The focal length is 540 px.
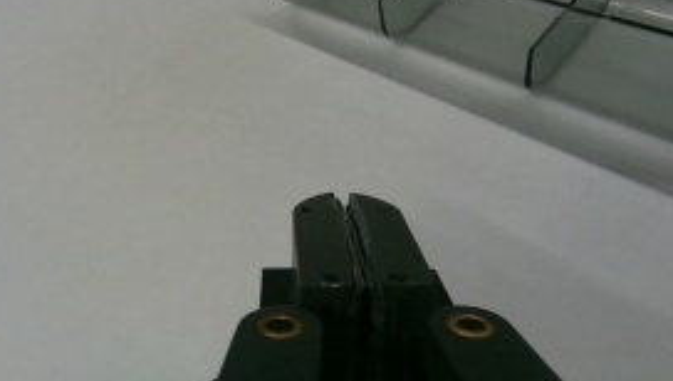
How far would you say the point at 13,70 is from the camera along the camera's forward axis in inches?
10.68

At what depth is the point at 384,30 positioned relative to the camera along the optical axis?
0.688 feet

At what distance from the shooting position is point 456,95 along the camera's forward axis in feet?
0.655

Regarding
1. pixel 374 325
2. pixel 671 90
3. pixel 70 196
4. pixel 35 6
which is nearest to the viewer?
pixel 374 325

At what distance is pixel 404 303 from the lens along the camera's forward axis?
0.077 meters

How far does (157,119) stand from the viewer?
0.737 feet

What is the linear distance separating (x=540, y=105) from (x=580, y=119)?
1.4 centimetres

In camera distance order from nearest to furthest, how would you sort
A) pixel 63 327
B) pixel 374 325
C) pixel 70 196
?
pixel 374 325, pixel 63 327, pixel 70 196

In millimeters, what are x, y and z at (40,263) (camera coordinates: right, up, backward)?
(-110, -27, -191)

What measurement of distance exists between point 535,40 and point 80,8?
24.6 centimetres

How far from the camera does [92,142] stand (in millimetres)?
224

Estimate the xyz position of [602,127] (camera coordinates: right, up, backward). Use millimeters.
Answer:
(85, 20, -179)

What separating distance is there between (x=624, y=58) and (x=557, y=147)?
0.036 metres

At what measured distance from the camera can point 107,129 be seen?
22.7 cm

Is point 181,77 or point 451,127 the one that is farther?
point 181,77

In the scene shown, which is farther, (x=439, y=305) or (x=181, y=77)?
(x=181, y=77)

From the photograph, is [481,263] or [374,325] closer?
[374,325]

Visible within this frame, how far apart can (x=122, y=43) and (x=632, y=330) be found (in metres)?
0.245

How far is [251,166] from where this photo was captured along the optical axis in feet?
0.652

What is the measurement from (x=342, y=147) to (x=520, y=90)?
0.215 feet

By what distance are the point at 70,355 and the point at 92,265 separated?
0.108 ft

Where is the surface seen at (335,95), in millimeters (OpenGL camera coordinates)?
(-1, 37, -212)

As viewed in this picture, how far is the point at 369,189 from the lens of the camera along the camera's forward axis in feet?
0.599
